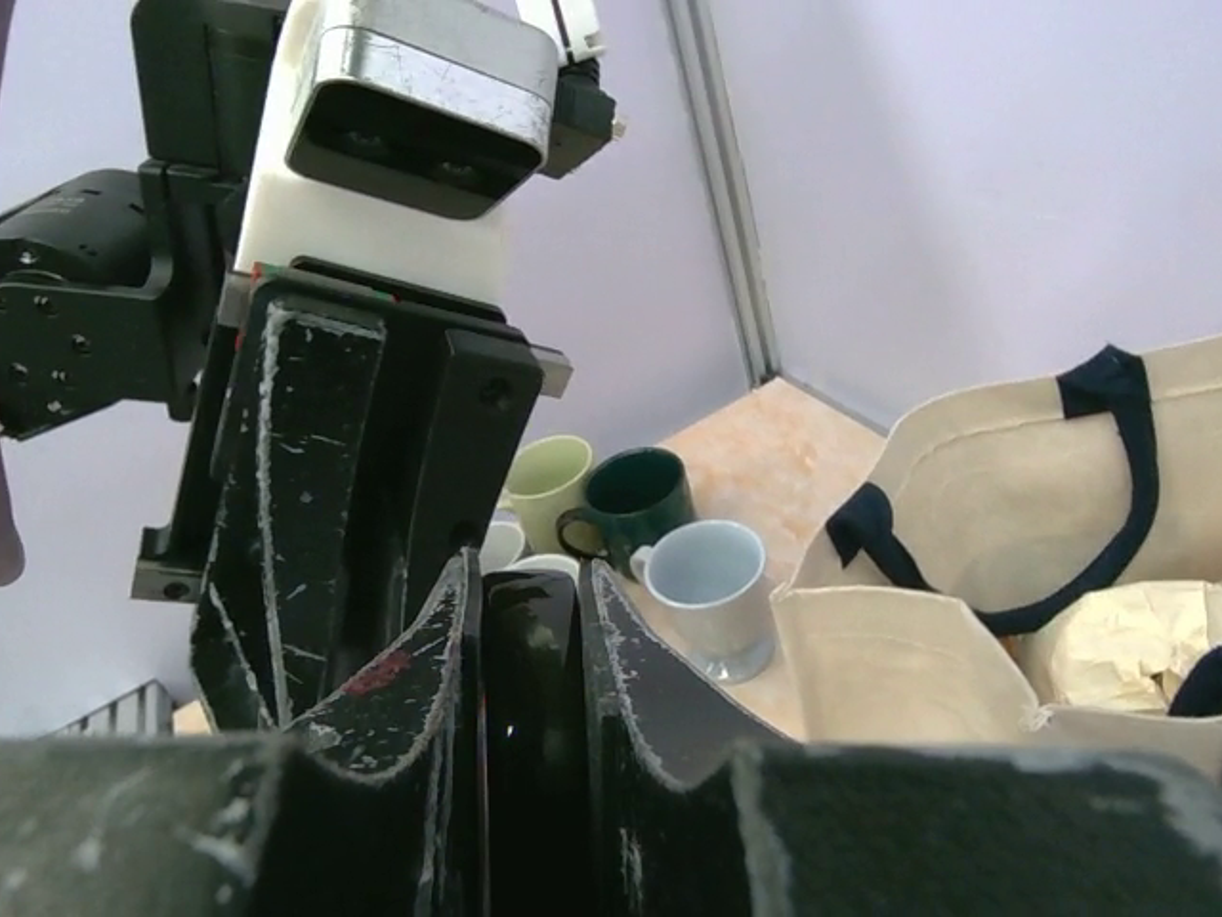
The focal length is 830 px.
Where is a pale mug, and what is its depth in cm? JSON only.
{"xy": [699, 572], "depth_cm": 61.4}
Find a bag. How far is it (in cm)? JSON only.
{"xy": [1137, 469], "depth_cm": 41.9}
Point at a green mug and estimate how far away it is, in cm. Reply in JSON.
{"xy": [610, 514], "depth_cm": 67.0}
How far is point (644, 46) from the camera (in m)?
0.742
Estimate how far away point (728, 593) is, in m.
0.615
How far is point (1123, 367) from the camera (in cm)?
39.9
